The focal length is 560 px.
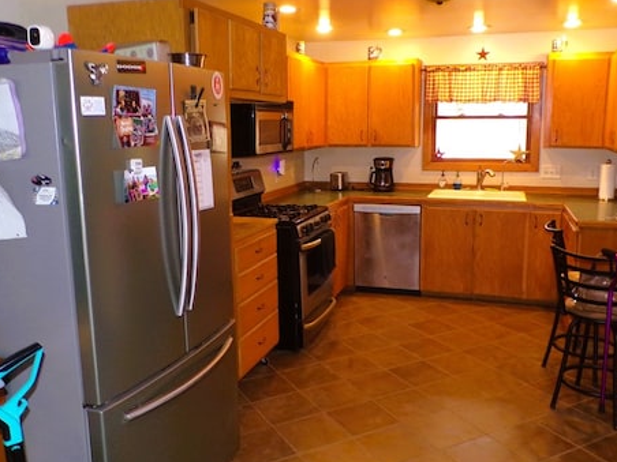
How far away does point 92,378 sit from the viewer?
1.79 meters

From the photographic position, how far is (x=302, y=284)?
3.78 metres

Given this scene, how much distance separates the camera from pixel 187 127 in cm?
215

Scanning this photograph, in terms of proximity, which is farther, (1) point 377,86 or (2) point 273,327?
(1) point 377,86

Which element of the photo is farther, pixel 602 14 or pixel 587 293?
pixel 602 14

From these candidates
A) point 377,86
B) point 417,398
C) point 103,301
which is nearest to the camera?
point 103,301

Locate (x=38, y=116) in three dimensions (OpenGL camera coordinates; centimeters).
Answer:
(-80, 34, -166)

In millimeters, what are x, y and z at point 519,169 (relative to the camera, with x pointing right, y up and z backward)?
(1996, 582, -5204)

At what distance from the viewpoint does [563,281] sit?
3.13 m

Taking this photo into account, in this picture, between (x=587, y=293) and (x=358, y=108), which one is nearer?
(x=587, y=293)

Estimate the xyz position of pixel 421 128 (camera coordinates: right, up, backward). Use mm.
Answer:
(1106, 1006, -5407)

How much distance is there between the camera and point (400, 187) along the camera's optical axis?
5.55 m

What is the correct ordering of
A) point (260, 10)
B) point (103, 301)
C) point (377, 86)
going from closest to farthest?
point (103, 301)
point (260, 10)
point (377, 86)

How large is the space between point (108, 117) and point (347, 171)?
4106mm

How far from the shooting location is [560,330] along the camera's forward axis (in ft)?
13.7

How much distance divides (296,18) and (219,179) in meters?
2.34

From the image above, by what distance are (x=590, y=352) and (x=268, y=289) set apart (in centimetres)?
224

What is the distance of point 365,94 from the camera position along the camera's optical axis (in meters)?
5.18

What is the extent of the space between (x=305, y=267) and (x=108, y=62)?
7.48ft

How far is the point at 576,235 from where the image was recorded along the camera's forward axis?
3.84 meters

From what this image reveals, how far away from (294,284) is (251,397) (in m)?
0.81

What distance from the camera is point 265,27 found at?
3350 millimetres

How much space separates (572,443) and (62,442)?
2304 millimetres
